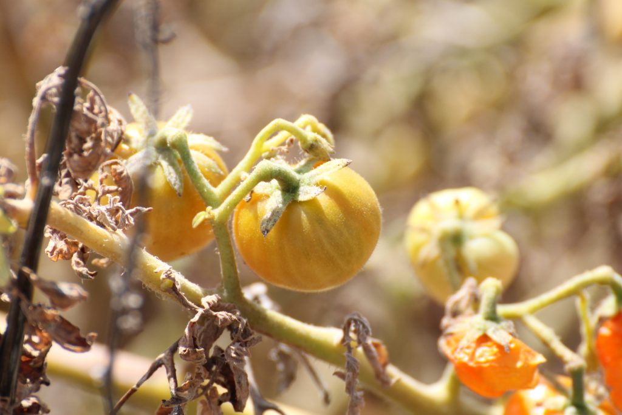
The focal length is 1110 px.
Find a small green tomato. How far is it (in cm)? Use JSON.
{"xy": [458, 240], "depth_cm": 22.9}
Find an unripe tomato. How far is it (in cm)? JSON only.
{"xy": [313, 234], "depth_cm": 17.1}
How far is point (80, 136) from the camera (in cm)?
16.0
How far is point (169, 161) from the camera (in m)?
0.175
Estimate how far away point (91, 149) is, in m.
0.160
